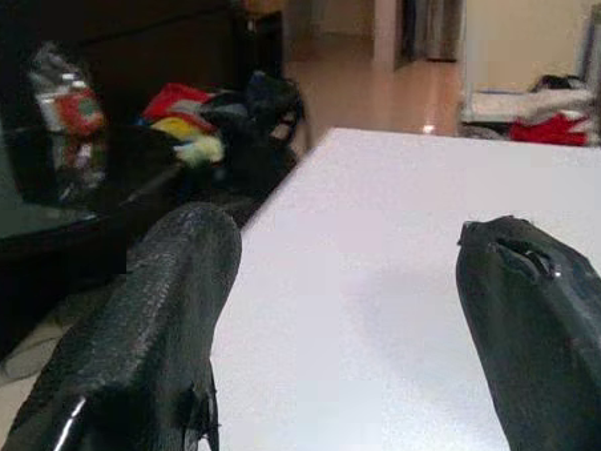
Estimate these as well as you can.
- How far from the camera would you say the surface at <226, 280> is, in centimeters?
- 9.8 cm.
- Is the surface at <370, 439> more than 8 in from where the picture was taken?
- Yes.
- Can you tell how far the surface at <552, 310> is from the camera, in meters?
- 0.070 m.
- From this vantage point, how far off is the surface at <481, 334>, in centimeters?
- 9.2 cm.
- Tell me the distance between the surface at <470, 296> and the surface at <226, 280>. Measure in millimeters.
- 43 mm.
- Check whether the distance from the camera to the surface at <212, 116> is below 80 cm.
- No.
